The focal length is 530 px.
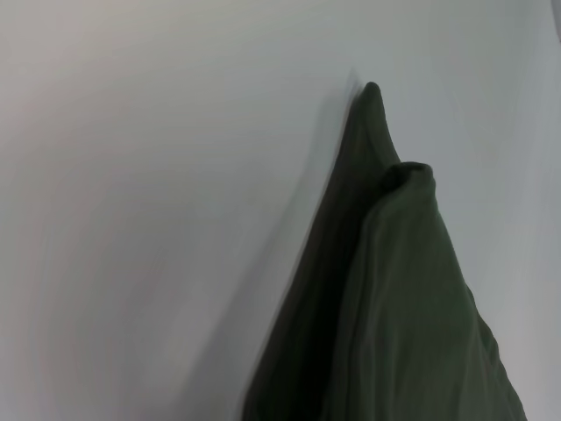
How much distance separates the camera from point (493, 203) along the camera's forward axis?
1.538 ft

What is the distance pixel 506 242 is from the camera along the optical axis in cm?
49.8

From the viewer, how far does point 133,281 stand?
148 mm

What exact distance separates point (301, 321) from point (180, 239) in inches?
2.78

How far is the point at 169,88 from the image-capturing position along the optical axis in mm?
164

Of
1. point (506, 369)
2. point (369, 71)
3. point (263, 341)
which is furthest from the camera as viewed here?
point (506, 369)

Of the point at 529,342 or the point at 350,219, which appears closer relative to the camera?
the point at 350,219

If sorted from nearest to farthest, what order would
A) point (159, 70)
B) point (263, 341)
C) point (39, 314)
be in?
point (39, 314)
point (159, 70)
point (263, 341)

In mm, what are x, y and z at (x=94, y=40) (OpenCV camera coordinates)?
(-48, -46, 143)

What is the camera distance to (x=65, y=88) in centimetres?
13.5

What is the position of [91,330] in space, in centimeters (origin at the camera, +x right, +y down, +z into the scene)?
(-4.6, 3.0, 13.6)

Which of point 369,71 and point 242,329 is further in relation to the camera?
point 369,71

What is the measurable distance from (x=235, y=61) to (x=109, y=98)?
0.060 metres

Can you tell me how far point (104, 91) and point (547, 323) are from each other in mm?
640

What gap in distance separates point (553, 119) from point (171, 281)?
771mm

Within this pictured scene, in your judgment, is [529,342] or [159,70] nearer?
[159,70]

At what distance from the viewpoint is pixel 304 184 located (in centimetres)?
22.3

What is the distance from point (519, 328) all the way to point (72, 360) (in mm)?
482

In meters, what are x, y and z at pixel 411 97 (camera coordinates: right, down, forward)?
(0.083, -0.071, 0.327)

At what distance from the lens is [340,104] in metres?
0.253

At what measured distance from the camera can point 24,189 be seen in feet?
0.409

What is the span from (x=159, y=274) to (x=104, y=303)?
0.065 feet

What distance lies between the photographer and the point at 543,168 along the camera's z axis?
67.9cm
